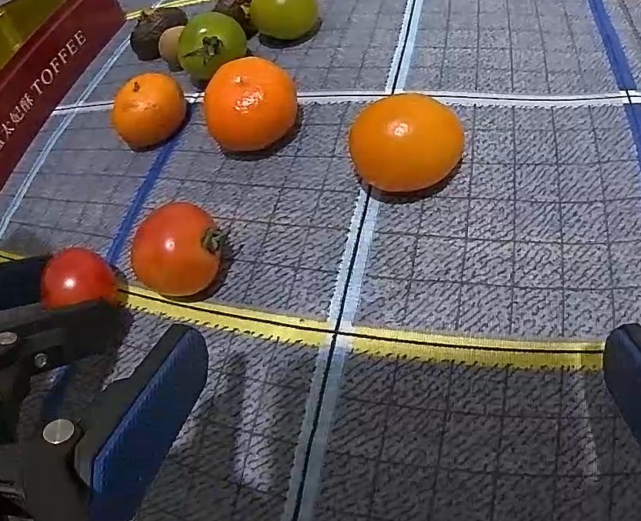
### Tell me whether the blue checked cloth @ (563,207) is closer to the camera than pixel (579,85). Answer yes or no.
Yes

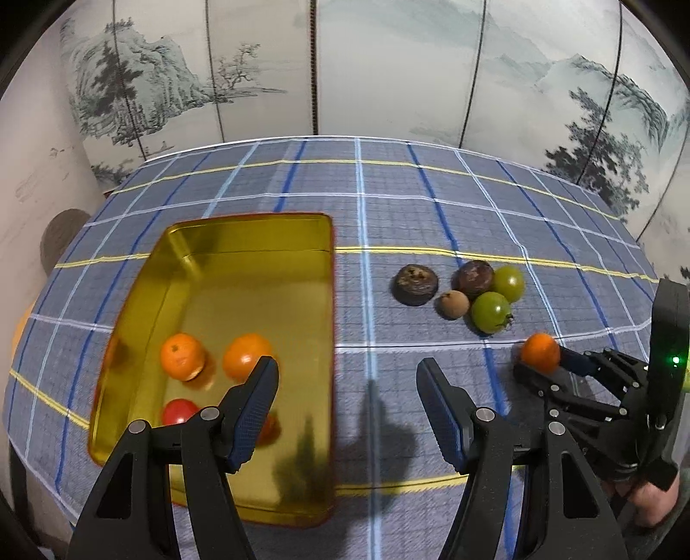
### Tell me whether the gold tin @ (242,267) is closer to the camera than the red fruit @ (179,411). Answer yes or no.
No

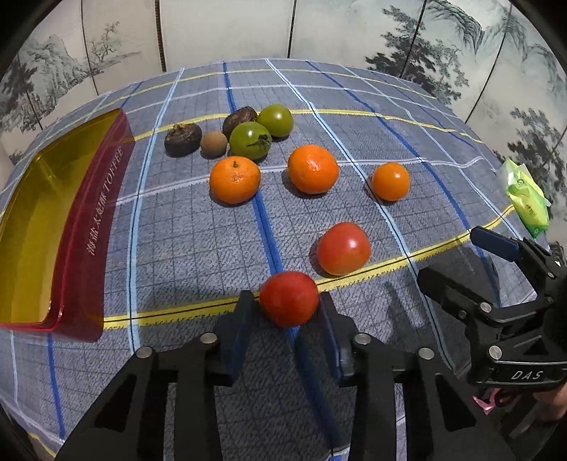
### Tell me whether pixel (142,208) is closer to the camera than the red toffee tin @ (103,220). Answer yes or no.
No

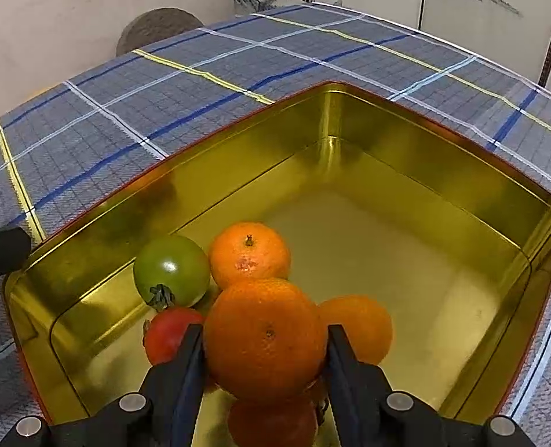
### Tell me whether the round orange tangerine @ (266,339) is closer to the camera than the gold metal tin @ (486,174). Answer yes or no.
Yes

